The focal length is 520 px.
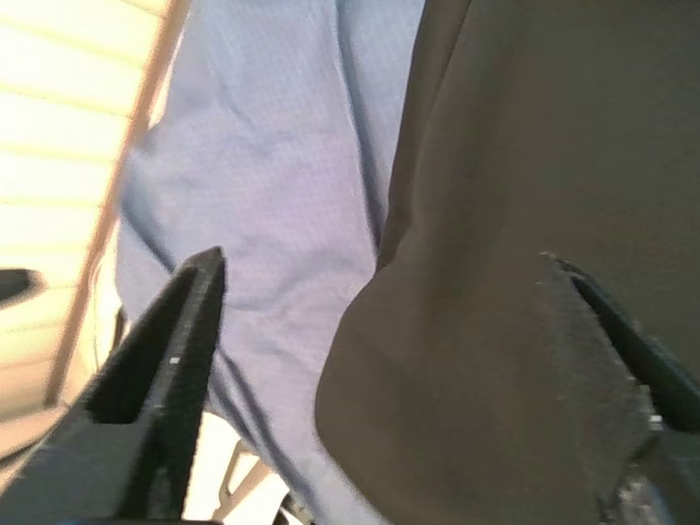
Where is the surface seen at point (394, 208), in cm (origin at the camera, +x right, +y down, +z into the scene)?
(2.5, -3.1, 30.5)

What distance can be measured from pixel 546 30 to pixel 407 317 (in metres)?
0.16

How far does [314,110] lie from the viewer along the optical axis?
0.35 meters

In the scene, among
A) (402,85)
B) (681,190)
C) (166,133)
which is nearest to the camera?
(681,190)

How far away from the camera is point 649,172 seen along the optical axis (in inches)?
8.91

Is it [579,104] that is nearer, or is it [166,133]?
[579,104]

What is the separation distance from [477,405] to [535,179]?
11.7cm

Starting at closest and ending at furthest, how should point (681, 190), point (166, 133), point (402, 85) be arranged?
point (681, 190)
point (402, 85)
point (166, 133)

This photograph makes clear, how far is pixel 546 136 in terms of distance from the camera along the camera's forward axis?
0.25m

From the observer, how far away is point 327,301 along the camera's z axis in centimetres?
35.3

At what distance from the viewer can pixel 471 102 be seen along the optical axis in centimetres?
25.9

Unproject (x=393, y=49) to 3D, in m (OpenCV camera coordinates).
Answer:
(0.026, -0.130, 0.318)

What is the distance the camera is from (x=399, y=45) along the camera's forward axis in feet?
1.03

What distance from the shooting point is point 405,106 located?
299 millimetres

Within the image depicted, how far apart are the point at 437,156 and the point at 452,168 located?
0.033 ft

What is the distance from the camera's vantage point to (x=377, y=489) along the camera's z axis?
0.965 ft

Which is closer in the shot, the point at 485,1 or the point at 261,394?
the point at 485,1

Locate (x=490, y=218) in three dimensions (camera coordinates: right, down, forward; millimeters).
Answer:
(71, -22, 264)

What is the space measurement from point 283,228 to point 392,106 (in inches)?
4.51

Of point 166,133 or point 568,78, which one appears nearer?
point 568,78

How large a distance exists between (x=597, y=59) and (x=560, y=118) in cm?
2.8

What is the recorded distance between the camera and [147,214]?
0.46m

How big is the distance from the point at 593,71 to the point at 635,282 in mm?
95
